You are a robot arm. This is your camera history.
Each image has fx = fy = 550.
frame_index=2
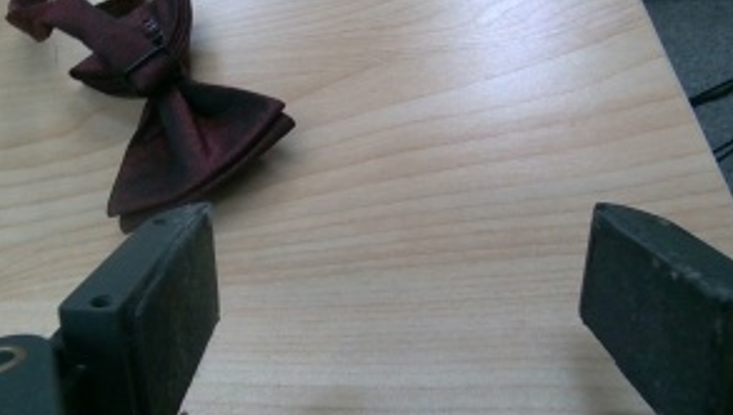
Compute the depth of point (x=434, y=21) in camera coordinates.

7.9 inches

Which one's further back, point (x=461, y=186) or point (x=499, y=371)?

point (x=461, y=186)

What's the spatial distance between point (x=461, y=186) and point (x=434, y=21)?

3.1 inches

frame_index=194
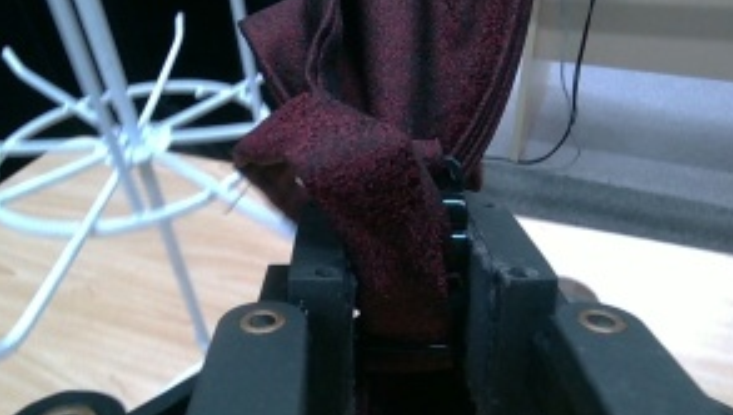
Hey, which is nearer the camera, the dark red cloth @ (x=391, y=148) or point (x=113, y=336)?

the dark red cloth @ (x=391, y=148)

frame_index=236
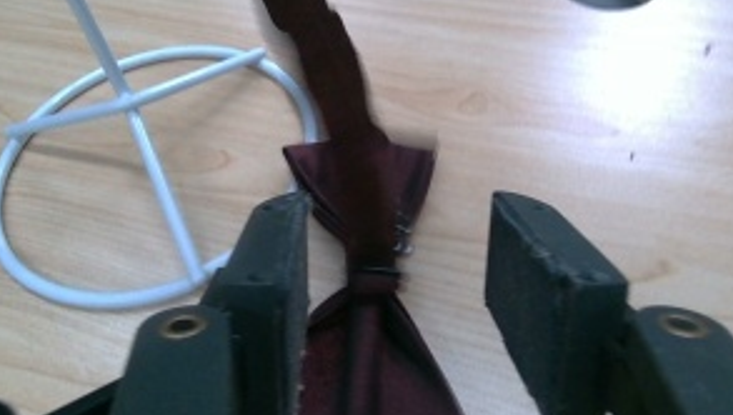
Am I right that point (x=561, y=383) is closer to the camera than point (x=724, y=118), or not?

yes

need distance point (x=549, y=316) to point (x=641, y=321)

0.5 inches

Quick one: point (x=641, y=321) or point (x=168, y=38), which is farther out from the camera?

point (x=168, y=38)

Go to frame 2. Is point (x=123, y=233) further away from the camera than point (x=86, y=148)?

no

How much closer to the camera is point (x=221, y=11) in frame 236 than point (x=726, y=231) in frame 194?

44.7 inches

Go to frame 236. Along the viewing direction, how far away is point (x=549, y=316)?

3.0 inches

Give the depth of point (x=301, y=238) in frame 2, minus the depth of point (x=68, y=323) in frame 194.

-9.7 inches

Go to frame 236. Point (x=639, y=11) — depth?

10.2 inches

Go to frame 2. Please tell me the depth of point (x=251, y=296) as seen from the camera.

5.7 inches

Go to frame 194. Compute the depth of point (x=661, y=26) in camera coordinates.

50.5 inches

